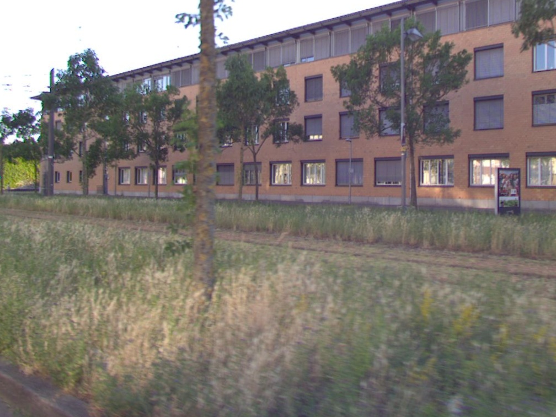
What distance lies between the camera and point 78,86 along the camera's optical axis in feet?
98.8

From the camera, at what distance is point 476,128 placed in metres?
33.7

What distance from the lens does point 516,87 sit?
31516 mm

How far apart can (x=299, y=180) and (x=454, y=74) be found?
1794 cm

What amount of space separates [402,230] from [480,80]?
76.5 feet

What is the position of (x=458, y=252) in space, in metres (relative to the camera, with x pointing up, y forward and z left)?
(-0.97, 12.06, -4.05)

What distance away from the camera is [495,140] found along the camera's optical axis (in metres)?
32.6

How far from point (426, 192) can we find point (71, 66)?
22.7 m

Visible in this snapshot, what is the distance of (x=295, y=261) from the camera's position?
1127 centimetres

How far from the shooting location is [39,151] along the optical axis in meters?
69.8

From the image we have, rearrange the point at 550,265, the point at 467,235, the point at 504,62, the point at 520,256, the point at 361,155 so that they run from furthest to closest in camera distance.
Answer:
the point at 361,155, the point at 504,62, the point at 467,235, the point at 520,256, the point at 550,265

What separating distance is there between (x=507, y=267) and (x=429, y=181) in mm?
27054

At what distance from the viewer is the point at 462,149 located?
34243 millimetres

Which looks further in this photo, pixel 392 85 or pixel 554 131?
pixel 554 131

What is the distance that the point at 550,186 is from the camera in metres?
30.8

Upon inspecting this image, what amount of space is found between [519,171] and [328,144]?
15446mm

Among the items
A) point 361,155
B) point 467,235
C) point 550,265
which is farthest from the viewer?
point 361,155

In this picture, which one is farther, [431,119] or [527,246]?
[431,119]

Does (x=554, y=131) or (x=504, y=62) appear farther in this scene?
(x=504, y=62)

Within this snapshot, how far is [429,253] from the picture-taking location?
12.5 m

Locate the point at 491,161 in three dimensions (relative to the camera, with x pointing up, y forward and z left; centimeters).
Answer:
(282, 3295, -1328)

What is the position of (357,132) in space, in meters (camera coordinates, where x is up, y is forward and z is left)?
(5.57, 40.81, -6.02)

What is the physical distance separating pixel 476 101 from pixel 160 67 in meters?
37.1
